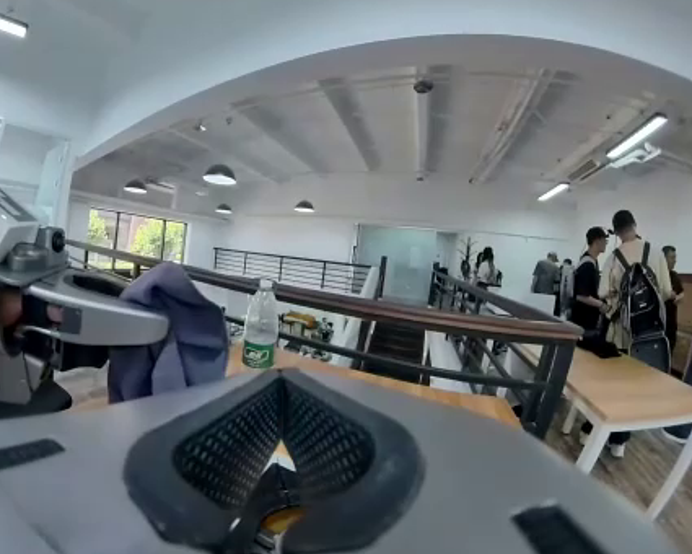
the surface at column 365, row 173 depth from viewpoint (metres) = 5.70
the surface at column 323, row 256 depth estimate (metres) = 6.02
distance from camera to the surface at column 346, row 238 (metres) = 5.93
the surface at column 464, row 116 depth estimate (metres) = 3.27
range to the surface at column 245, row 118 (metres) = 3.11
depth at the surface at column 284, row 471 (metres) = 0.32
